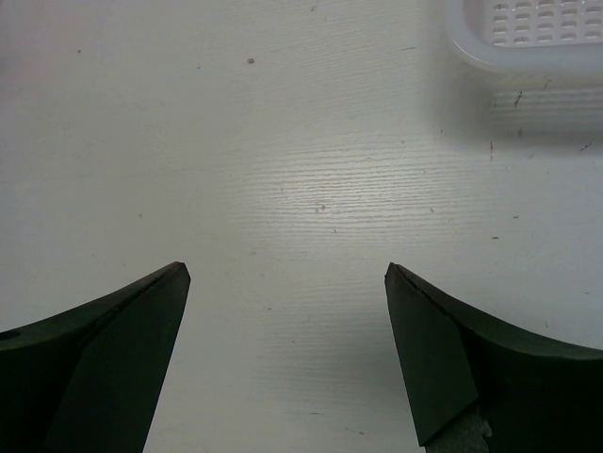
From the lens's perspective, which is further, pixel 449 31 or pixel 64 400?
pixel 449 31

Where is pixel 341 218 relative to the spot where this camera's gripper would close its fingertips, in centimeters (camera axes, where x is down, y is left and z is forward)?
(-2.8, -4.1, 17.0)

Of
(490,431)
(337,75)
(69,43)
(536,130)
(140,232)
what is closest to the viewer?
(490,431)

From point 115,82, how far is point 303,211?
0.252m

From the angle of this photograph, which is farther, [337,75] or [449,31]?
[337,75]

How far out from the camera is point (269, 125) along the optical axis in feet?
1.117

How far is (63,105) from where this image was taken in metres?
0.406

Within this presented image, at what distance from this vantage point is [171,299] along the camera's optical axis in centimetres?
13.2

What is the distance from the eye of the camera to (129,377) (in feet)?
0.329

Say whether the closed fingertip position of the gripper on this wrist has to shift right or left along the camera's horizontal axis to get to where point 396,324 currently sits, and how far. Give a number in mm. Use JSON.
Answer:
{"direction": "right", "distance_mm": 42}

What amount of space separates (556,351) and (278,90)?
0.321 metres

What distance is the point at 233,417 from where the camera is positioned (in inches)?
13.28

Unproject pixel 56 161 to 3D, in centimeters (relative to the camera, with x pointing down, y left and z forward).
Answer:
(-7.8, 27.3, 40.5)

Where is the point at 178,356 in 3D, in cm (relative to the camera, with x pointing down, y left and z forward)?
(12.0, 11.9, 35.4)

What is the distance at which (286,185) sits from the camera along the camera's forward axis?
33.3 centimetres

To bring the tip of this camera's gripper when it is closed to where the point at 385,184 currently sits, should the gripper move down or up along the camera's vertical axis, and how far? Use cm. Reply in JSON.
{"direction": "up", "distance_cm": 5.7}

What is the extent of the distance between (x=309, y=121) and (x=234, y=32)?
121mm

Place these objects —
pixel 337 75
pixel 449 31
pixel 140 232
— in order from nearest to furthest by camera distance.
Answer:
pixel 449 31 → pixel 337 75 → pixel 140 232

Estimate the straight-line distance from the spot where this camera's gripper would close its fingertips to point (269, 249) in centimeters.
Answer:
18.7

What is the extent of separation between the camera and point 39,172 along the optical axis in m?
0.410

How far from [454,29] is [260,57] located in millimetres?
194

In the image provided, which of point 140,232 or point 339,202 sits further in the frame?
point 140,232

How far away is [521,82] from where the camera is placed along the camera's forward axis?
287mm

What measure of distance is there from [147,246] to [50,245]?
0.413ft

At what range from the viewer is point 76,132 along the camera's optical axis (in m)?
0.399

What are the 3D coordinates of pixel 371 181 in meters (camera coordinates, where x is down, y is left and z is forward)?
(-0.043, -0.059, 0.314)

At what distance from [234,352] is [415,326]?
260mm
